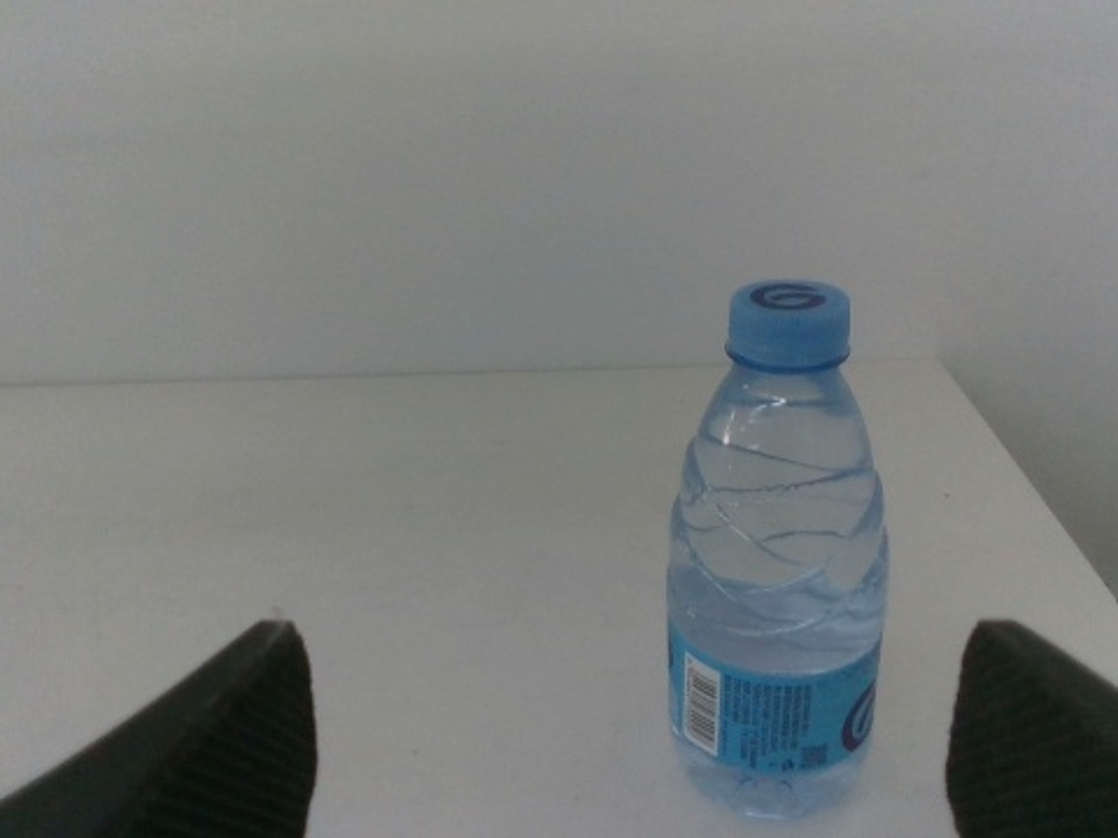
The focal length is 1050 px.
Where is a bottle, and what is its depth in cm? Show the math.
Position in the image: (776, 573)
Edge pixels: (671, 550), (886, 550)
Apparent size = 886 - 671 = 215 px
Actual size: about 5.8 cm
Depth = focal length * actual size / apparent size = 1050 * 5.8 / 215 = 28.3 cm
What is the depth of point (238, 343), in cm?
64.7
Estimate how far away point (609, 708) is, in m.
0.374
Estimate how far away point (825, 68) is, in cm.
55.7
